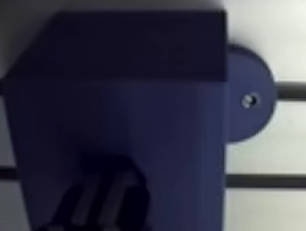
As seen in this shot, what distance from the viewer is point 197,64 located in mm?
183

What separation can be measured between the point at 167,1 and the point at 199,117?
0.241 feet

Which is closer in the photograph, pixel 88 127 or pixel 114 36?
pixel 88 127

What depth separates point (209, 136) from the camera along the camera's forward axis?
0.178 meters

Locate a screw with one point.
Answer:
[247, 100]

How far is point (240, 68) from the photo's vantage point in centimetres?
23.2

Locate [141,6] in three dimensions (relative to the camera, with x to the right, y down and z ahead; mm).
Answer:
(-5, -46, 232)

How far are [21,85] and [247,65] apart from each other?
100 millimetres

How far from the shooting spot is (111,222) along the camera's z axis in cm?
14.5

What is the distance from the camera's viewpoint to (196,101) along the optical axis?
0.173 metres

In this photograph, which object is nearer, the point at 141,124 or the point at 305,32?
the point at 141,124

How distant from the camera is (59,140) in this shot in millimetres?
186

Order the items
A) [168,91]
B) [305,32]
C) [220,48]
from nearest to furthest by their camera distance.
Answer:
[168,91], [220,48], [305,32]

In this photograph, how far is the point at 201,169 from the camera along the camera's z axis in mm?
185

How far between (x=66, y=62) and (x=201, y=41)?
5.0 centimetres

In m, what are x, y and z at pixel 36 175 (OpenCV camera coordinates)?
(-0.042, 0.021, 0.193)

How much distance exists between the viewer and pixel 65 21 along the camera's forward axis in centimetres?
22.6

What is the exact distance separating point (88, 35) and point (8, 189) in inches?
4.70
